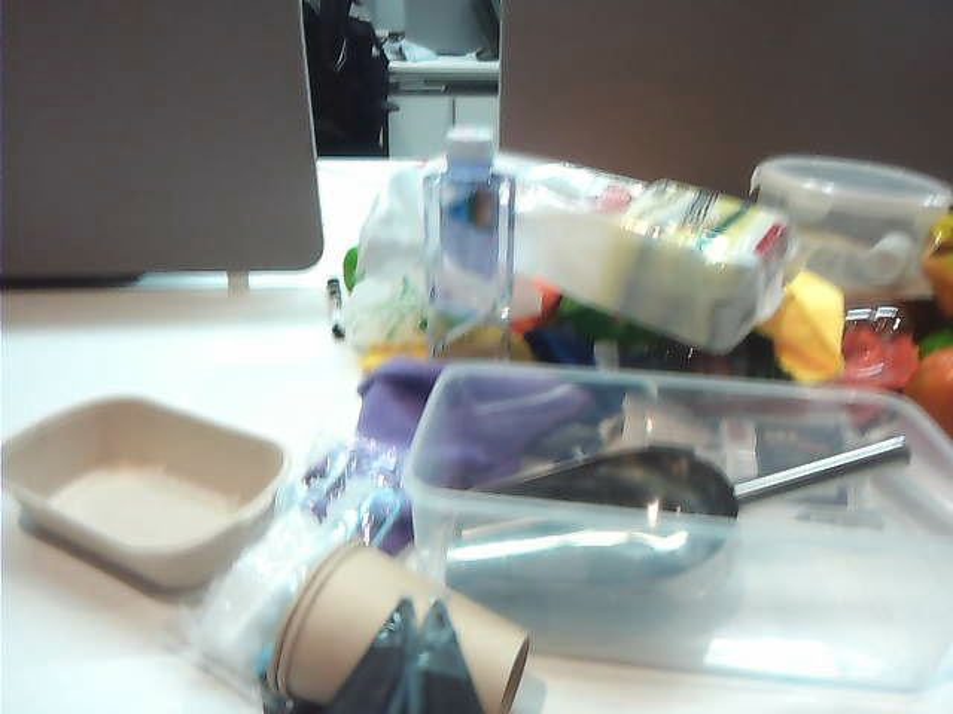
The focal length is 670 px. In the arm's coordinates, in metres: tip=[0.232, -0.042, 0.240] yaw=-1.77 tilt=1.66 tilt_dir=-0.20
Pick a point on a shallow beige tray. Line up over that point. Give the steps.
Shallow beige tray: at (142, 482)
Where the gripper would land: below the picture
Error right in the picture ≈ -0.226 m
Error up in the picture ≈ 0.323 m
Picture right, in the arm's axes = (cos(yaw), sin(yaw)) = (cos(-1.77), sin(-1.77)) = (-0.198, -0.980)
Picture up, in the arm's axes = (-sin(yaw), cos(yaw)) = (0.980, -0.198)
Move = error right × picture right + error up × picture up = -0.226 × (-0.198, -0.980) + 0.323 × (0.980, -0.198) = (0.361, 0.158) m
Goal = tip + move = (0.232, -0.042) + (0.361, 0.158) = (0.593, 0.116) m
Length of the move = √(0.361² + 0.158²) = 0.394 m
Lined up before moving (within 0.02 m)? 0.394 ≥ 0.02, so no
